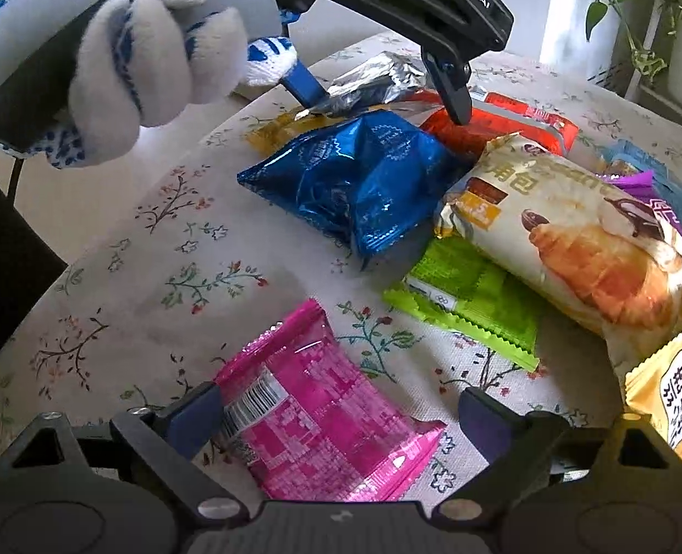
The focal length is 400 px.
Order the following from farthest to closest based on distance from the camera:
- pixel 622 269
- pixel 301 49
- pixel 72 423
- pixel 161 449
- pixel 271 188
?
pixel 301 49
pixel 271 188
pixel 72 423
pixel 622 269
pixel 161 449

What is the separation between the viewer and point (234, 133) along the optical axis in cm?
27.0

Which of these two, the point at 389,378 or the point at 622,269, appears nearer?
the point at 622,269

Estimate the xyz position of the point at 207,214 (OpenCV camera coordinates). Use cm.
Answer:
(-7.5, -3.5, 22.1)

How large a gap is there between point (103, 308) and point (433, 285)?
0.533 feet

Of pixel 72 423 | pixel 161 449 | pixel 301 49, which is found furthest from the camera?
pixel 301 49

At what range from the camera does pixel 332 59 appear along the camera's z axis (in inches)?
13.82

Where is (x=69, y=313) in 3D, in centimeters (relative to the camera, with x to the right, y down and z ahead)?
(-14.7, 1.8, 18.6)

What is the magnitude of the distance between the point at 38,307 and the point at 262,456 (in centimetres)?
16.7

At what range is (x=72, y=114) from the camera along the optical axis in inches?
3.42

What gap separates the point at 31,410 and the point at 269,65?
19.2 cm

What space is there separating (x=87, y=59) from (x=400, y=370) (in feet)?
0.497

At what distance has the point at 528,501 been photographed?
2.07 inches

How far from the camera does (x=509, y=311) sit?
158mm

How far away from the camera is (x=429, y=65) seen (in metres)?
0.154

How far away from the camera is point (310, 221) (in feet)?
0.687

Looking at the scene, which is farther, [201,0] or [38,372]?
[38,372]

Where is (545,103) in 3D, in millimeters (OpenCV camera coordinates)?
(174, -150, 298)

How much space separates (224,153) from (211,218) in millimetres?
62

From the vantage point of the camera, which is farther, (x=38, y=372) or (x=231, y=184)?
(x=231, y=184)

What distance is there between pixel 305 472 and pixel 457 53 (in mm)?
162

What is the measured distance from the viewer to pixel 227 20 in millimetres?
96

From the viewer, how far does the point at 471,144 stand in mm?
214
